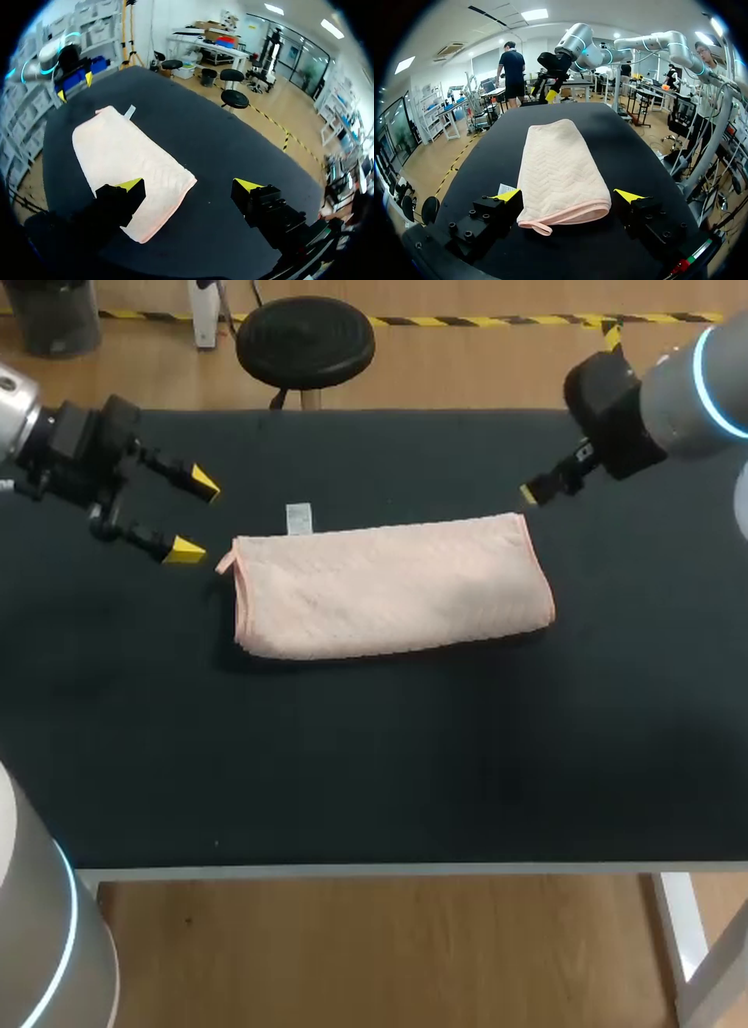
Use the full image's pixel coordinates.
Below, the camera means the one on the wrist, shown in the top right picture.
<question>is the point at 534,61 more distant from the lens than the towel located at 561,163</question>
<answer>yes</answer>
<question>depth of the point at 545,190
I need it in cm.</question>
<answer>22.2</answer>
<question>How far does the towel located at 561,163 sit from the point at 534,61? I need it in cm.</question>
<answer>453.9</answer>
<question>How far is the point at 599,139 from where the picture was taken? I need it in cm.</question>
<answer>42.5</answer>
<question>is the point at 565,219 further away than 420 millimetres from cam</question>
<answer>no</answer>
